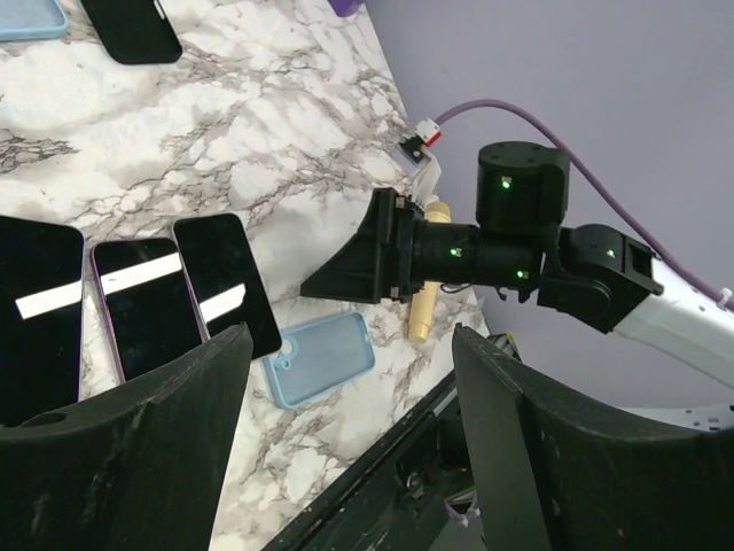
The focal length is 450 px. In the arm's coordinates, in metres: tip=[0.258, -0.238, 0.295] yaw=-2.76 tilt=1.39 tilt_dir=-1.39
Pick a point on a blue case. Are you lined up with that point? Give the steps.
Blue case: at (329, 352)
Where the gripper would land if lowered vertically: (83, 417)
Gap right in the picture: about 0.234 m
Gap up in the picture: about 0.094 m
Picture right, in the arm's axes = (cos(yaw), sin(yaw)) = (cos(-2.76), sin(-2.76)) = (-0.928, -0.372)
Picture up, in the arm's axes = (-sin(yaw), cos(yaw)) = (0.372, -0.928)
Move = gap right * picture right + gap up * picture up = 0.234 * (-0.928, -0.372) + 0.094 * (0.372, -0.928) = (-0.182, -0.174) m
Target = tip + move = (0.258, -0.238) + (-0.182, -0.174) = (0.076, -0.412) m
Length of the move = sqrt((-0.182)^2 + (-0.174)^2) = 0.252 m
Lined up (within 0.02 m)? 0.252 >= 0.02, so no
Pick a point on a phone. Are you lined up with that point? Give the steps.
Phone: at (227, 287)
Where the gripper would land if lowered vertically: (83, 417)
Gap right in the picture: about 0.093 m
Gap up in the picture: about 0.129 m
Picture right, in the arm's axes = (cos(yaw), sin(yaw)) = (cos(-2.76), sin(-2.76)) = (-0.928, -0.372)
Picture up, in the arm's axes = (-sin(yaw), cos(yaw)) = (0.372, -0.928)
Move = gap right * picture right + gap up * picture up = 0.093 * (-0.928, -0.372) + 0.129 * (0.372, -0.928) = (-0.038, -0.154) m
Target = tip + move = (0.258, -0.238) + (-0.038, -0.154) = (0.220, -0.392) m
Length of the move = sqrt((-0.038)^2 + (-0.154)^2) = 0.159 m
Lined up (within 0.02 m)? 0.159 >= 0.02, so no
